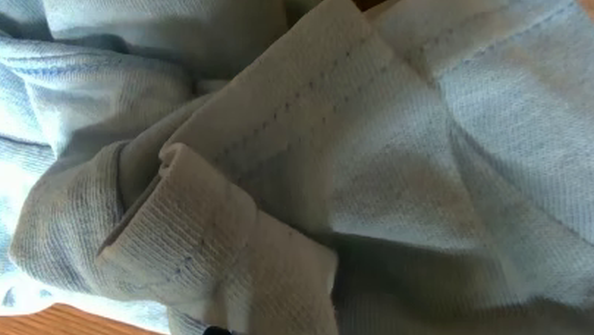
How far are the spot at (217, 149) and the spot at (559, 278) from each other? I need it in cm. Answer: I'd say 8.5 cm.
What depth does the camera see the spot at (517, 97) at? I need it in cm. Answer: 10.7 cm or so.
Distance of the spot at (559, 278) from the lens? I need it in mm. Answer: Estimated at 117 mm.
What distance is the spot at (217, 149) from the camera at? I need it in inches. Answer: Around 3.9 in.
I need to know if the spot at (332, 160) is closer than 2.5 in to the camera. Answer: No
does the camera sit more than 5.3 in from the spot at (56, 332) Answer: Yes
